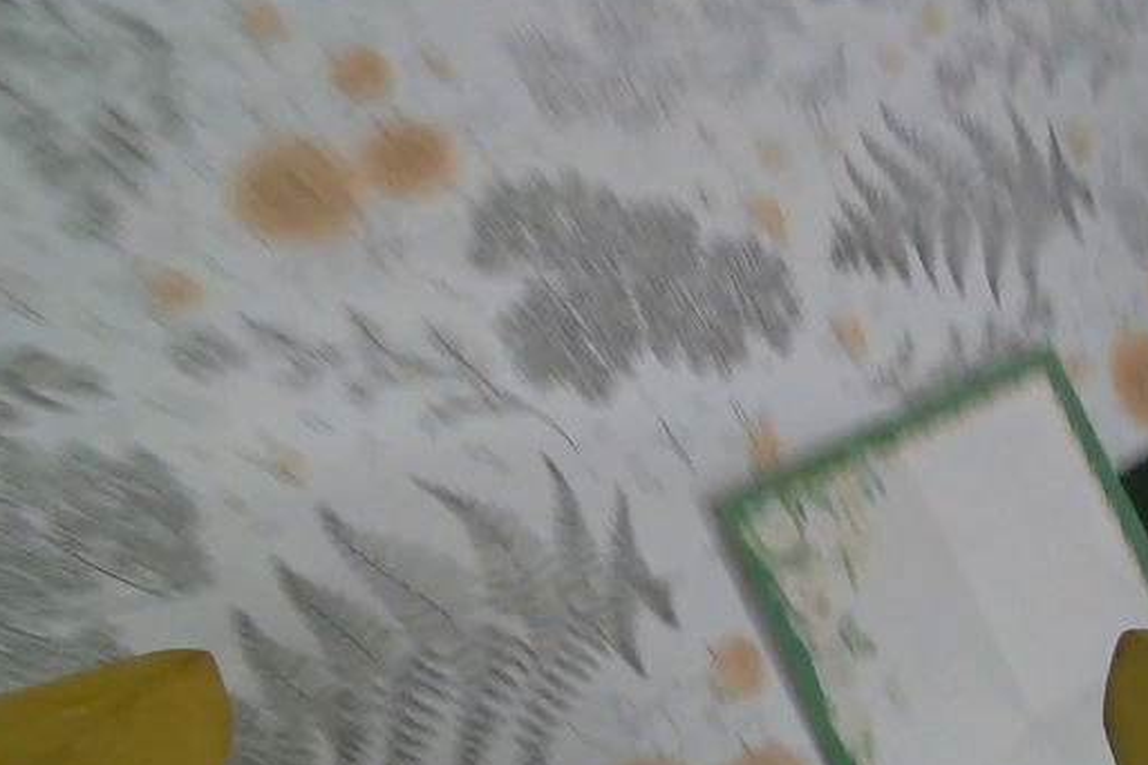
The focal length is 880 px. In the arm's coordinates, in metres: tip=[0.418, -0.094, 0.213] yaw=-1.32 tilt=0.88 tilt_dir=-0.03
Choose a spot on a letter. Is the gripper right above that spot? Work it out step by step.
Letter: at (994, 611)
Spot straight below the gripper: (463, 705)
Error right in the image ~ 0.198 m
Error up in the image ~ 0.032 m
Image right, in the arm's axes = (cos(yaw), sin(yaw)) = (cos(-1.32), sin(-1.32)) = (0.248, -0.969)
Image up, in the arm's axes = (-sin(yaw), cos(yaw)) = (0.969, 0.248)
Move = error right * image right + error up * image up = 0.198 * (0.248, -0.969) + 0.032 * (0.969, 0.248) = (0.080, -0.184) m
Goal = tip + move = (0.418, -0.094) + (0.080, -0.184) = (0.498, -0.278) m
Distance to move = sqrt(0.080**2 + (-0.184)**2) = 0.201 m
Lined up (within 0.02 m)? 0.201 >= 0.02, so no
